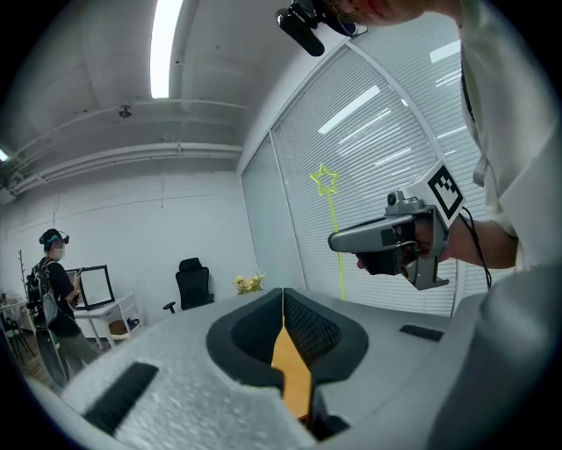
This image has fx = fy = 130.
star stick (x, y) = (327, 182)
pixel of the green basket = No green basket in view.
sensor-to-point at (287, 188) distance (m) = 1.32
